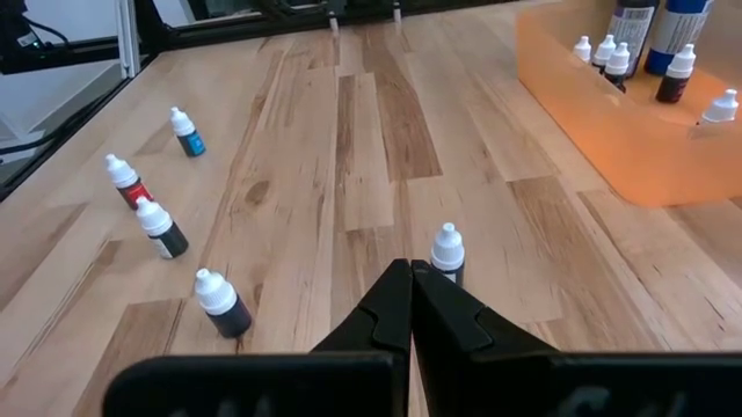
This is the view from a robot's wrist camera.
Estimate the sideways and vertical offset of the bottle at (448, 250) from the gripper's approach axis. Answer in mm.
Right: 28mm, then down: 33mm.
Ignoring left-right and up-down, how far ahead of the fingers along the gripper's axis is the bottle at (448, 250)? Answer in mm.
80mm.
